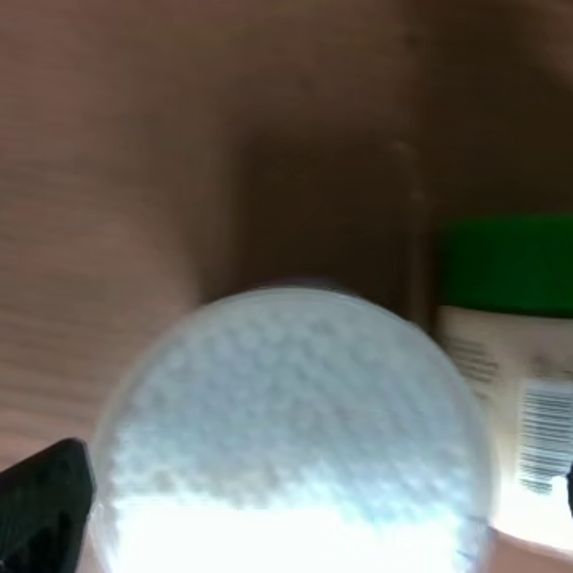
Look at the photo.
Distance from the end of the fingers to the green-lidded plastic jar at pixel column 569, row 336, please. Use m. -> roughly 0.065 meters
